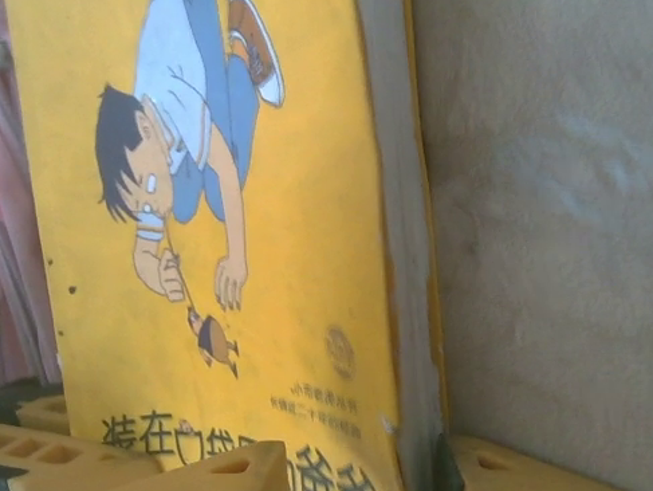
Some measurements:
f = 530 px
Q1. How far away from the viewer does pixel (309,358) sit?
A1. Depth: 3.9 in.

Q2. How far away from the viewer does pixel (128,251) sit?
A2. Depth: 5.9 in.

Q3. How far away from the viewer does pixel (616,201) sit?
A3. Depth: 2.4 in.

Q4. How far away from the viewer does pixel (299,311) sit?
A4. Depth: 3.9 in.

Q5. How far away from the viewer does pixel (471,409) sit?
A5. Depth: 3.4 in.

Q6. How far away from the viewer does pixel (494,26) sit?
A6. Depth: 2.8 in.

